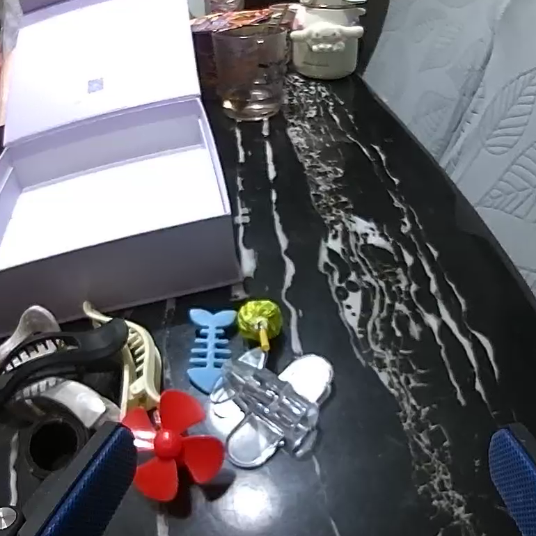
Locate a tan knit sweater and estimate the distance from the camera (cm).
Not visible.
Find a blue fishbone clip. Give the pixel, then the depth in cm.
x=206, y=353, 24.6 centimetres
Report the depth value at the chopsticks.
No chopsticks in this image.
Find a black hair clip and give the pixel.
x=58, y=364
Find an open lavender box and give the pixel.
x=100, y=214
